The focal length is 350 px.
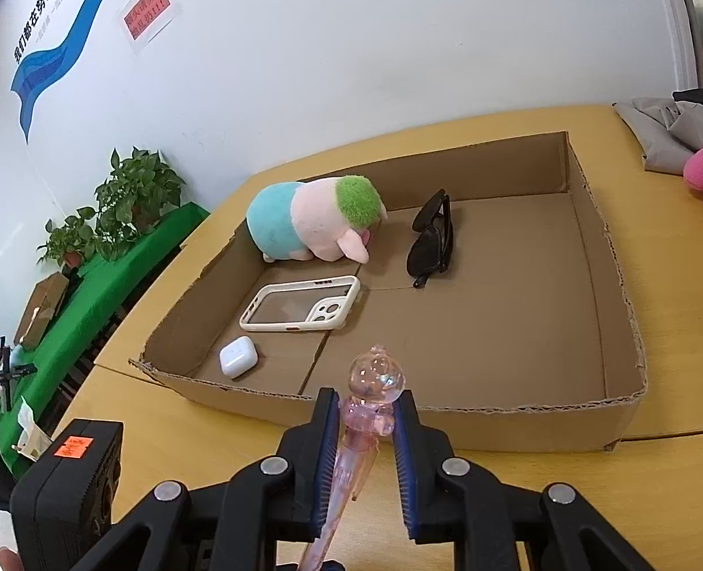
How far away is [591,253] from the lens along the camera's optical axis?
0.275 meters

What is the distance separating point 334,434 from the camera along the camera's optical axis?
10.0 cm

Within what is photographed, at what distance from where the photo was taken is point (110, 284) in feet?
3.343

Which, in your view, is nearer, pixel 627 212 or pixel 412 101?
pixel 627 212

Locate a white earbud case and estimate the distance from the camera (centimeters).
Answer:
(237, 356), 35.8 centimeters

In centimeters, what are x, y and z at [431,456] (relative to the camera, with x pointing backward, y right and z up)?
(-8.2, 2.1, -4.5)

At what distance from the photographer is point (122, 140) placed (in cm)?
120.3

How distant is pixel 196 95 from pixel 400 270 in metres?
1.036

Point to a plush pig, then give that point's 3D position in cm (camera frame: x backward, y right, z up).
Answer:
(314, 220), at (-40.8, -4.4, 7.7)

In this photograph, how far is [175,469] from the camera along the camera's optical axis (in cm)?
30.3

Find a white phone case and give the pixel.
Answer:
(300, 305)

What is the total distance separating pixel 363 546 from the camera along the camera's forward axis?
0.192 meters

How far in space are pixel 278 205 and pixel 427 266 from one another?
20.5cm

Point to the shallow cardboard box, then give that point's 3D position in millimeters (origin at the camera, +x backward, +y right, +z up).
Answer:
(477, 422), at (-168, 67, -73)

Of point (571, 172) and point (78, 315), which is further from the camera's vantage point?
point (78, 315)

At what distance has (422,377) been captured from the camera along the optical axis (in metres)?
0.278

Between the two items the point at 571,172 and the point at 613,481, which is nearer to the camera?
the point at 613,481

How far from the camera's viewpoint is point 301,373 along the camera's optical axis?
33.4 centimetres

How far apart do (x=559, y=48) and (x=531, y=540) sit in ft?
3.055

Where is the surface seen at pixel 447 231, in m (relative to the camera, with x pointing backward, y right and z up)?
(-0.397, 0.112, 0.064)
